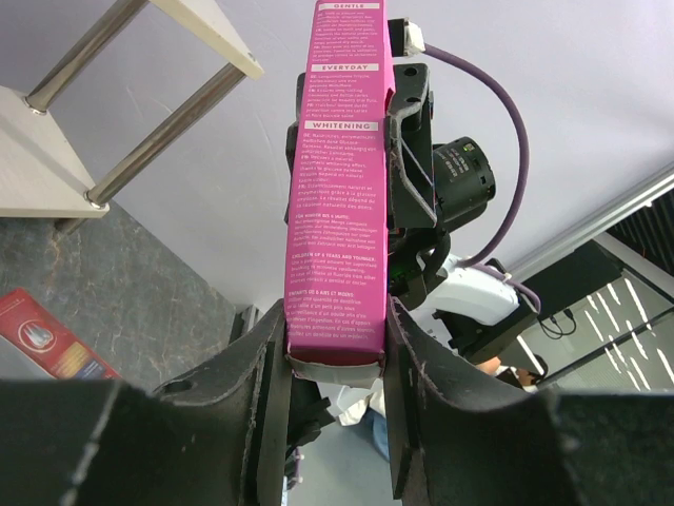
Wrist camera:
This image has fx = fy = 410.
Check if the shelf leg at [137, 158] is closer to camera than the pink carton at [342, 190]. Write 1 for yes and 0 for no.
0
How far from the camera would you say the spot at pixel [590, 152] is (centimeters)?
Somewhere near 76.3 centimeters.
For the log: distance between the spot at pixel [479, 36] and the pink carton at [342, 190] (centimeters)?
Roughly 64.6 centimeters in a straight line.
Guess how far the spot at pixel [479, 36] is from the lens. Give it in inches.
Roughly 25.7 inches from the viewpoint.
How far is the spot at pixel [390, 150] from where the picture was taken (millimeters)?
Maybe 144 millimeters.
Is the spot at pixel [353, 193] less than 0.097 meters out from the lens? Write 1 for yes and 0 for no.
0
